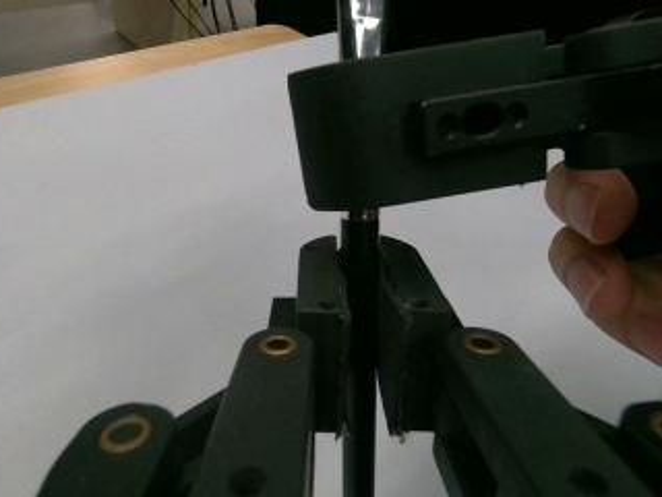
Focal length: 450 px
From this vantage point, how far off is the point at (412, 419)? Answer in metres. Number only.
0.084
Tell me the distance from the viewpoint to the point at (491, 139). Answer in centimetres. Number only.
7.4
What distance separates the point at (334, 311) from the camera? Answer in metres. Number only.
0.079
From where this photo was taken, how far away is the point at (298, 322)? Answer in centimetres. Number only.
7.8
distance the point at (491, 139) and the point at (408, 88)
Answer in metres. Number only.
0.020
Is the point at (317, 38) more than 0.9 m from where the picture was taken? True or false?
False.
